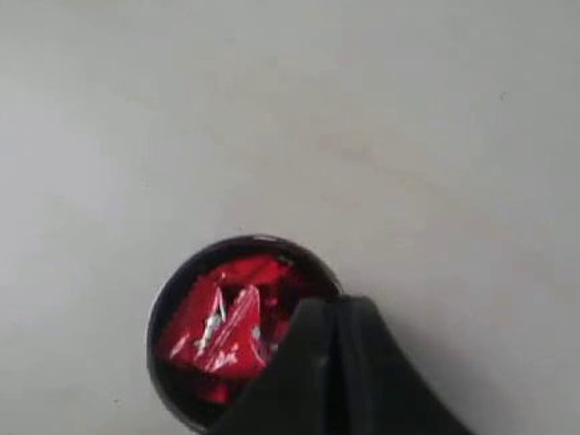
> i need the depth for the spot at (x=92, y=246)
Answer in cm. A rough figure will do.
31
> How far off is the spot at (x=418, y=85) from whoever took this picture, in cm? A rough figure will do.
32
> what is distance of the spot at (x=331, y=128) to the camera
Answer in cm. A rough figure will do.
32
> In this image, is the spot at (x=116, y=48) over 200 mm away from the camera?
yep
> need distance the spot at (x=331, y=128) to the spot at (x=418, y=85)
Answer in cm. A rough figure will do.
5
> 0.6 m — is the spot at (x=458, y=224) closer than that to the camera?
yep
